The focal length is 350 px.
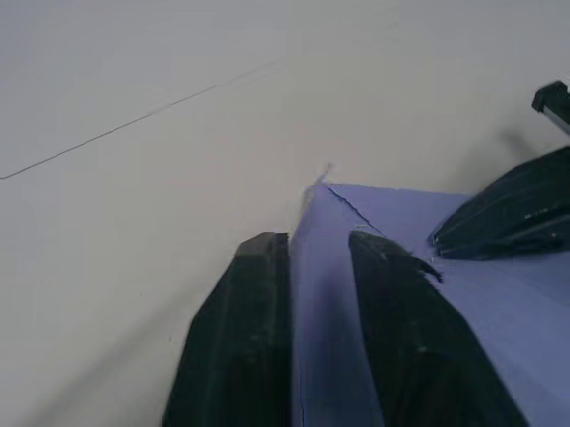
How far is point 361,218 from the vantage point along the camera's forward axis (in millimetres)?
127

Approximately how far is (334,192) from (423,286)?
0.231 ft

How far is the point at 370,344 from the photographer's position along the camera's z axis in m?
0.076

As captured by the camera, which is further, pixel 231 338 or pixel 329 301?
pixel 329 301

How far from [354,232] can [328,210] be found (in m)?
0.034

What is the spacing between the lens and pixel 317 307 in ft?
0.358

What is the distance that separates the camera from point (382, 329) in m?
0.069

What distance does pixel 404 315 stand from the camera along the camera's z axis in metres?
0.062

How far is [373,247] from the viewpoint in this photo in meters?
0.081

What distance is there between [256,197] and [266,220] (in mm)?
12

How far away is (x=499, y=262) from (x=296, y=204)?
7.7cm

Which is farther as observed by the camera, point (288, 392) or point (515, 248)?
point (515, 248)

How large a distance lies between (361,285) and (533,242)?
6.8cm

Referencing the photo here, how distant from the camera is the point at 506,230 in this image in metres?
0.111

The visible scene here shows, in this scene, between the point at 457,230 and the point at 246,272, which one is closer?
the point at 246,272

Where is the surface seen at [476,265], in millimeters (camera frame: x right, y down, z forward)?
(68, 19, 124)

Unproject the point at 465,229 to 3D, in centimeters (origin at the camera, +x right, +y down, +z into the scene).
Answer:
(6.0, 0.5, 11.7)

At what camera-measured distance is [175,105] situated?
0.171m

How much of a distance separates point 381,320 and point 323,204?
0.217ft

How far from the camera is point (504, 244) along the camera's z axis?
0.113 m

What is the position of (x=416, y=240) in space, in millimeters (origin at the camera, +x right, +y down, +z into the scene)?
(47, 10, 125)
